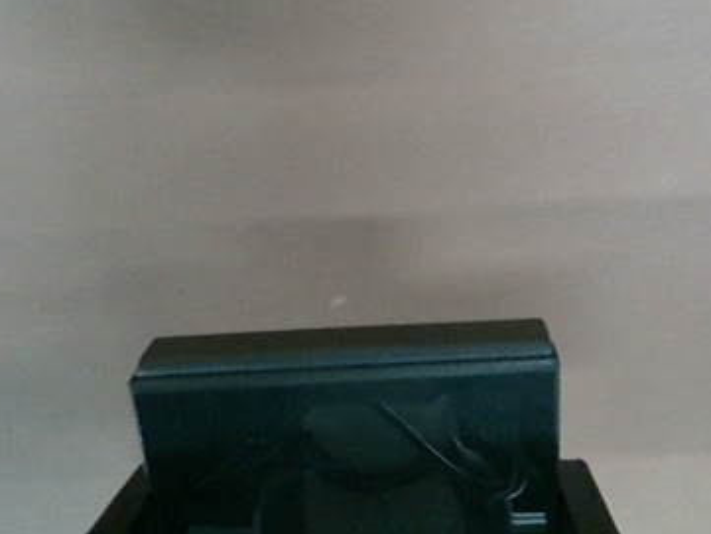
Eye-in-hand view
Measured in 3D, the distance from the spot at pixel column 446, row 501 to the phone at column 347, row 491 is 1.7 centimeters.
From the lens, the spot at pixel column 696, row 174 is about 19.5 centimeters away.
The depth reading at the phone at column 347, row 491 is 13.5 centimeters.
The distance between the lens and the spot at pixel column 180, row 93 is 19.9 centimeters.
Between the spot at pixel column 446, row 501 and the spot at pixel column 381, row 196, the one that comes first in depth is the spot at pixel column 446, row 501.
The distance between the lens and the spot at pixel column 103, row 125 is 20.5 centimeters.
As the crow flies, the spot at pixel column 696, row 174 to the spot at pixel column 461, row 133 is 6.3 centimeters.
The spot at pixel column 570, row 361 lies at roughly 22.5 centimeters from the camera.
